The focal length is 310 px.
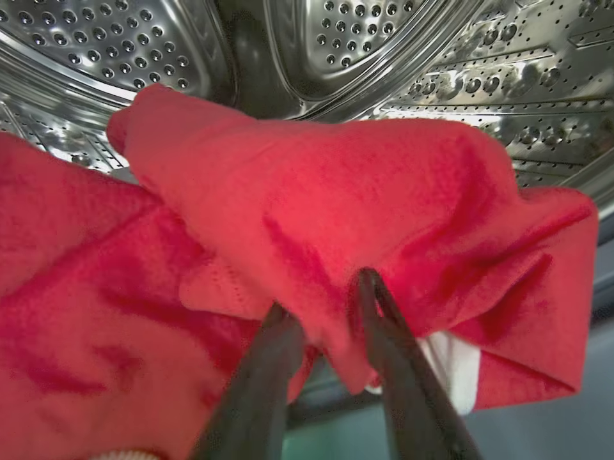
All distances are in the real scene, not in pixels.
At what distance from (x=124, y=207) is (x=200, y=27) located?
0.260 meters

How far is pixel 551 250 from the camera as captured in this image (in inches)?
3.05

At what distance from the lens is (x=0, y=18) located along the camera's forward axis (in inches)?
10.35

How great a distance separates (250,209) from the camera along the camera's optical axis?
0.085 metres

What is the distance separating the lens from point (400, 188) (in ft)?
0.283

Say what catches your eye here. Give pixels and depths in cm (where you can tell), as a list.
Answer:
- drum [510, 71]: 22.4 cm
- red clothes [343, 192]

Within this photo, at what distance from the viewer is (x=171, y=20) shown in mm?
282

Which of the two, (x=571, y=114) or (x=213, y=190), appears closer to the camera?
(x=213, y=190)

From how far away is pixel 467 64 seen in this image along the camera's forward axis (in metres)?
0.253

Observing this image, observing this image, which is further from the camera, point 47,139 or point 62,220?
point 47,139

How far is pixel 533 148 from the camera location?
0.208 metres

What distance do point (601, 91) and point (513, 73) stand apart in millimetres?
64

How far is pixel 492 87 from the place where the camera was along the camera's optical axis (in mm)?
235

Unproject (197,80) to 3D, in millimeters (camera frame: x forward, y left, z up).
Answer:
(328, 112, 153)

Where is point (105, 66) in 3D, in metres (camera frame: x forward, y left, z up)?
(0.308, 0.190, 0.155)

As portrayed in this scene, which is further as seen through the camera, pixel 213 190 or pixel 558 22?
pixel 558 22

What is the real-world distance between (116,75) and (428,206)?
34.7 cm
